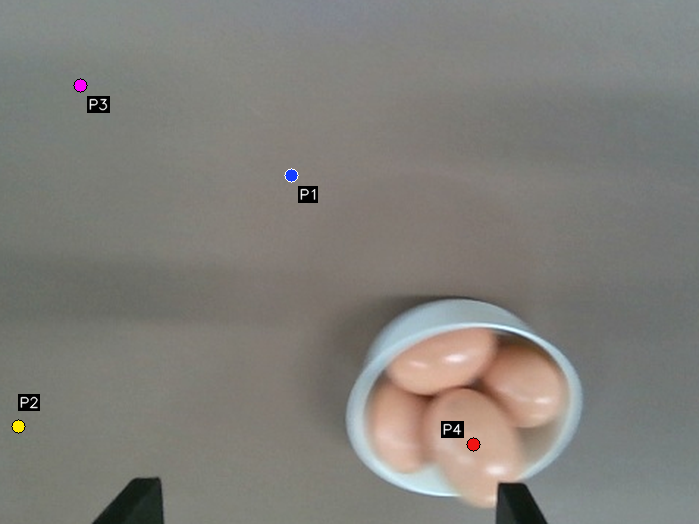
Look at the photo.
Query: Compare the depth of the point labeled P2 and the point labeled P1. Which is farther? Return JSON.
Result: {"estimate": "point labeled P2"}
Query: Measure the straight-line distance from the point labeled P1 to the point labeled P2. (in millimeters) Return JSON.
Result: {"estimate_mm": 240}
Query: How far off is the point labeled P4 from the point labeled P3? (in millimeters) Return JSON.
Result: {"estimate_mm": 249}
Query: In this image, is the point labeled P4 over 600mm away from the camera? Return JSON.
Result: {"estimate": false}
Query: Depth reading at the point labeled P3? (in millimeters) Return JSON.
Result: {"estimate_mm": 267}
